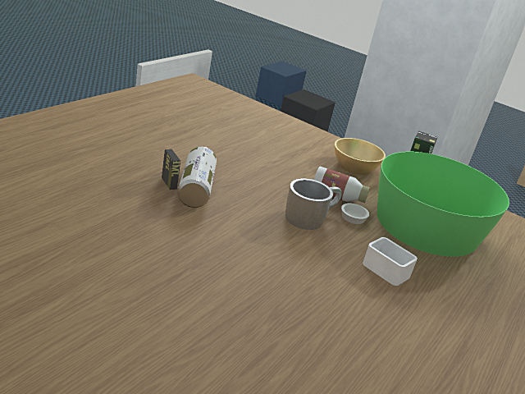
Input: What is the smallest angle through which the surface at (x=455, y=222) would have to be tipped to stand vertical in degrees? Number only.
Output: 9
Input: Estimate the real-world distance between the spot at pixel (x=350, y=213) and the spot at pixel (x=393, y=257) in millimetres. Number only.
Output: 145
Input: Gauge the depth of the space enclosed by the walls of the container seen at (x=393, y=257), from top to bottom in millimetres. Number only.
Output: 33
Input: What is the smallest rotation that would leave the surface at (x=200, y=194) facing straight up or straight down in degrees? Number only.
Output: 90
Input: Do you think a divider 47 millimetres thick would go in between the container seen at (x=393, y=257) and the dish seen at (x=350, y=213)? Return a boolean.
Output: true
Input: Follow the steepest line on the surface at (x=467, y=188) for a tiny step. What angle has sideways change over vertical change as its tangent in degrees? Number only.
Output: 12
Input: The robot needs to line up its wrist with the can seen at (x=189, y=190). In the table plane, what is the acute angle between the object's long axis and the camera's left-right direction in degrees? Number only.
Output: 89
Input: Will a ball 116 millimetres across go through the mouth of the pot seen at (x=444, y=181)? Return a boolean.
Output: true
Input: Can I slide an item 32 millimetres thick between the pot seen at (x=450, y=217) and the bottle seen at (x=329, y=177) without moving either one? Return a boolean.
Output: false
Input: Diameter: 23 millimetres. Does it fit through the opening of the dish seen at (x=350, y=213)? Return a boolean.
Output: true
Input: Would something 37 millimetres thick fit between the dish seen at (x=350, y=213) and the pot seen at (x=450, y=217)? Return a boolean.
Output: false
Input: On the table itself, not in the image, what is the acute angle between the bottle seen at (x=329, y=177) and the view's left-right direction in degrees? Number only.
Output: 20
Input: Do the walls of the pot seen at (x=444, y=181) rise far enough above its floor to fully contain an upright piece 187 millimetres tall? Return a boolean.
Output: false
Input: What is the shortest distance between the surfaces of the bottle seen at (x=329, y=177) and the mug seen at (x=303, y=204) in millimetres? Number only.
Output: 29
